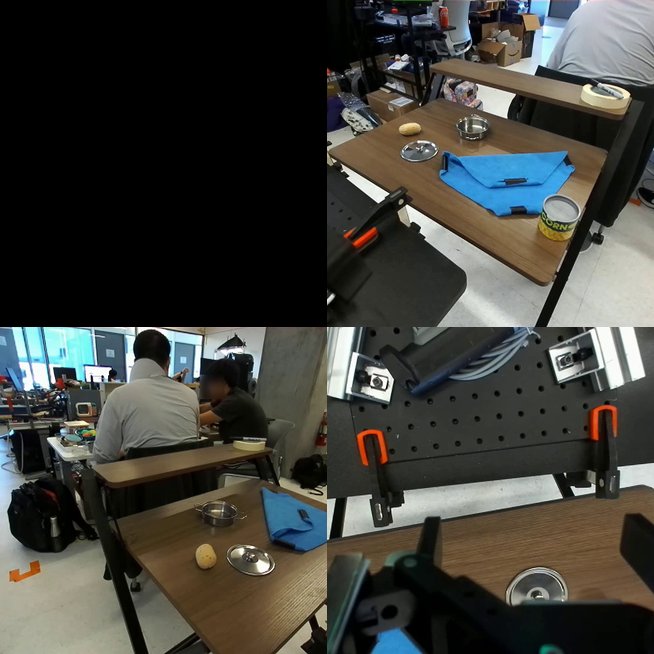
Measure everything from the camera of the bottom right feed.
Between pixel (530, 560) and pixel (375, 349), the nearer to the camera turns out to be pixel (375, 349).
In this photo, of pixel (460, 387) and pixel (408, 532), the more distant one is pixel (408, 532).
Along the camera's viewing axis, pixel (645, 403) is 40.9 cm out.
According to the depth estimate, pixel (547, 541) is 50.3 cm from the camera.
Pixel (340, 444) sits 38.5 cm from the camera.
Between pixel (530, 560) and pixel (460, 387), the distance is 27.4 cm.
